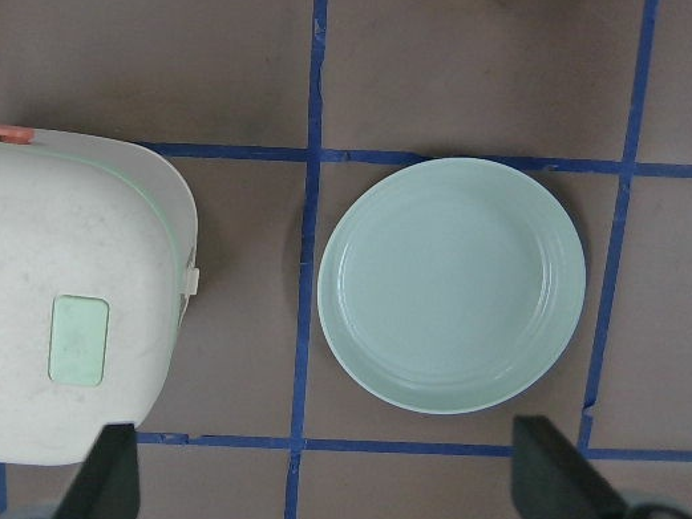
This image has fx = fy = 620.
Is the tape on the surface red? No, the tape is blue.
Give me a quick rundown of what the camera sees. A pale dish sits on a brownish surface marked off with a grid of tape. To the left is a whitish appliance-like object with a light green panel, partly cut off by the frame. Dark gripper fingers show at the bottom edge.
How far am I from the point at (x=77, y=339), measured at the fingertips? From the end effector fingertips to the point at (x=77, y=339) it is 17.6 centimetres.
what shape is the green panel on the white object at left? It's a rectangle with rounded corners.
